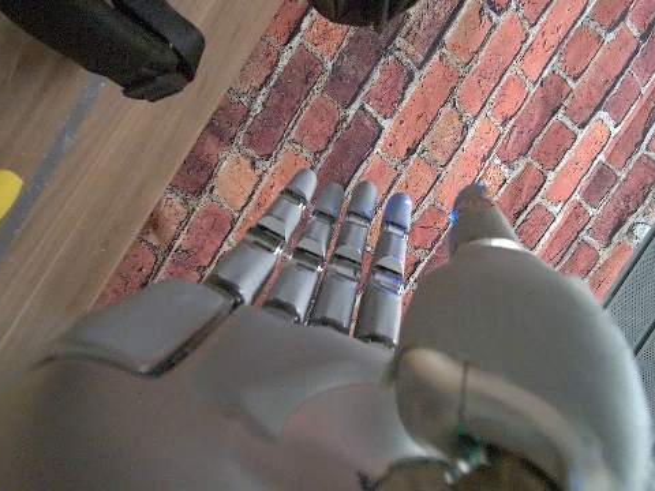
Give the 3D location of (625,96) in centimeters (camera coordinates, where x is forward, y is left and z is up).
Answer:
(57.1, -60.7, 28.1)

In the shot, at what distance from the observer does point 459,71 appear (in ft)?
1.78

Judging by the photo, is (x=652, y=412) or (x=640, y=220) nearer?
(x=640, y=220)

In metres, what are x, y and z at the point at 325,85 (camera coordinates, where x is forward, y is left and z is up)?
(0.543, 0.001, 0.259)

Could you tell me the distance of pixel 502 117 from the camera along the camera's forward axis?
572mm

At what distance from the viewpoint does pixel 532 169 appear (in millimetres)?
593

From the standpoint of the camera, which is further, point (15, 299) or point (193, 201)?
point (193, 201)

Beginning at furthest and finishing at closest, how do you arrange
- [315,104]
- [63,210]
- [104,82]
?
[315,104] > [63,210] > [104,82]

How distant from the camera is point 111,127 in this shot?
32.5 centimetres

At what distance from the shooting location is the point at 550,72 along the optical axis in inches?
22.26

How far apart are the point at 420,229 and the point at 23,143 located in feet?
1.78

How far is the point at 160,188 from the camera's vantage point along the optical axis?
20.08 inches

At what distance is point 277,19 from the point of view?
0.52m

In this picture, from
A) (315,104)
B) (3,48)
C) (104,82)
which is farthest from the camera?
(315,104)

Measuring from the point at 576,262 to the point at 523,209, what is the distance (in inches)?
6.73

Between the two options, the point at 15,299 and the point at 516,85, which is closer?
the point at 15,299

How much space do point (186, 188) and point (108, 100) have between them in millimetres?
258

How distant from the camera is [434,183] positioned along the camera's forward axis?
580mm

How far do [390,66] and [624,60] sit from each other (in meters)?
0.48

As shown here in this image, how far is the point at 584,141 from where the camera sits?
582 millimetres

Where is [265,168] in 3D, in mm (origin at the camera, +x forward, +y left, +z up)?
(563, 108, 127)

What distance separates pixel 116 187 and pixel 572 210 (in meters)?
0.80

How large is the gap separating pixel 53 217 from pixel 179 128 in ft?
0.61
